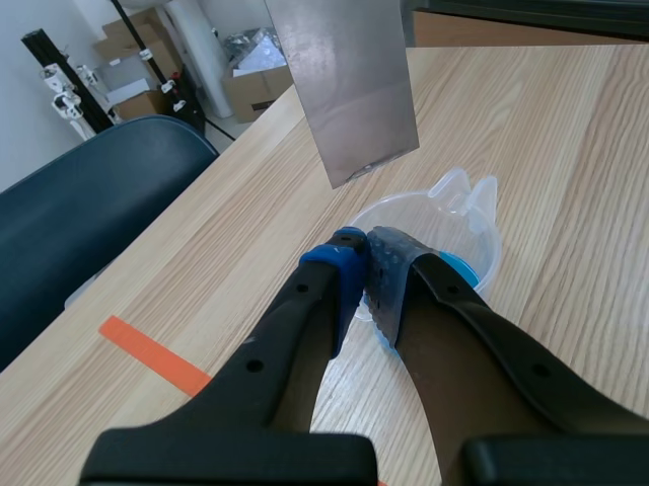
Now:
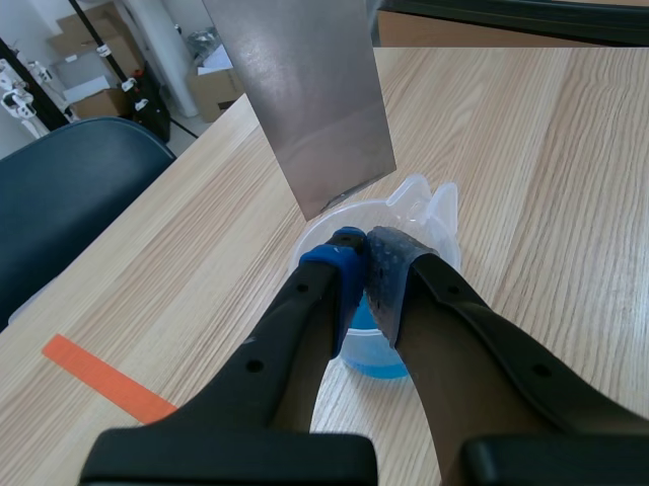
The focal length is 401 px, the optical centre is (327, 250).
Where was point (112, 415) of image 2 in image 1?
[163, 390]
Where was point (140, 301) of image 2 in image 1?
[188, 287]
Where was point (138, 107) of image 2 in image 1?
[176, 108]
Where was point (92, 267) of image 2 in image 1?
[143, 255]
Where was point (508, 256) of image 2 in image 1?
[546, 250]
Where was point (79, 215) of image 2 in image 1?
[129, 207]
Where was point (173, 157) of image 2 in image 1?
[217, 153]
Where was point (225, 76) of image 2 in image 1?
[259, 77]
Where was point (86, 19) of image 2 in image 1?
[131, 24]
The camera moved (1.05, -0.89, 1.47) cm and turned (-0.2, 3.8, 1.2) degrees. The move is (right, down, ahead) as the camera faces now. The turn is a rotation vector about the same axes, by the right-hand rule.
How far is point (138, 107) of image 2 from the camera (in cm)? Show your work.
In image 1: (176, 108)
Lens distortion: small
Corrected for the turn = (176, 108) rotated by (0.2, -3.8, -1.2) degrees = (142, 106)
Shift in x = 142 − 138 = 4 px, too small to triangulate
Depth by eye ≈ 173.9 cm
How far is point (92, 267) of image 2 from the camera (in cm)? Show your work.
In image 1: (143, 255)
Lens distortion: small
Corrected for the turn = (143, 255) rotated by (0.2, -3.8, -1.2) degrees = (110, 258)
Shift in x = 110 − 92 = 18 px
Pixels from centre = 110 − 327 = -217 px
Depth = (focal length × move right − pixels from centre × move ahead) / shift = (401 × 1.05 − (-217) × 1.47) / 18 = (421.05 − (-318.99)) / 18 = 740.04 / 18 = 41.1 cm
